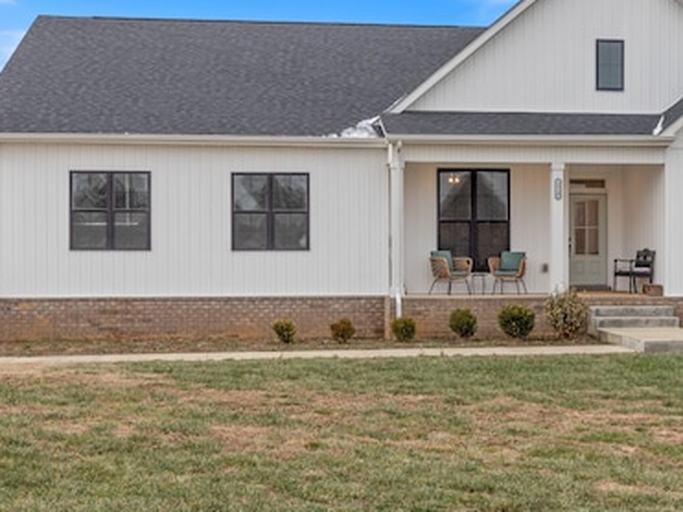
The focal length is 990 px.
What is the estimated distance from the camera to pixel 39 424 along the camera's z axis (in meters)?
9.16

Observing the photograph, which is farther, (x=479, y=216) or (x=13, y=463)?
(x=479, y=216)

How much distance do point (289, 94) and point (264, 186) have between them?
7.50 feet

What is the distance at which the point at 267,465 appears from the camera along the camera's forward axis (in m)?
7.62

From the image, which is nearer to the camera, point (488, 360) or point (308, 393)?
point (308, 393)

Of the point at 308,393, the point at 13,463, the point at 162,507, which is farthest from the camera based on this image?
the point at 308,393

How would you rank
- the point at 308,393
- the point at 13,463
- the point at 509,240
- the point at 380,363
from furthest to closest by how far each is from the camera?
the point at 509,240
the point at 380,363
the point at 308,393
the point at 13,463

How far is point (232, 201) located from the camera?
700 inches

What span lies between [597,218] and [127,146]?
30.2 feet

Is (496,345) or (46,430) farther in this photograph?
(496,345)

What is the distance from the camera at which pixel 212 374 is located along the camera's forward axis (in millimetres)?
12356

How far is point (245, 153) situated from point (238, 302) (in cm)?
263

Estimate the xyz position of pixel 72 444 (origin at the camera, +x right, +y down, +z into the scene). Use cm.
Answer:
(-219, 155, 833)

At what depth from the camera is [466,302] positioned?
56.4ft

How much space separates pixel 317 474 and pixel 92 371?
6.14 m

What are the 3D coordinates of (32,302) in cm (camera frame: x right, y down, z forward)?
(-530, 81, 1755)

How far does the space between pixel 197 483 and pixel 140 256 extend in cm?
1100

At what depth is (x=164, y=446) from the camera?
8279 mm

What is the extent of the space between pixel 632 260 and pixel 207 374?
9847 millimetres

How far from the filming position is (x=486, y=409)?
10.1m

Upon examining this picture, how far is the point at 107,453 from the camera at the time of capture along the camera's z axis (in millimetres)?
8032

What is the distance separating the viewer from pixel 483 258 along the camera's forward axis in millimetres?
18845

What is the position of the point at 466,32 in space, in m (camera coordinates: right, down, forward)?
(2.83, -5.06, 22.34)
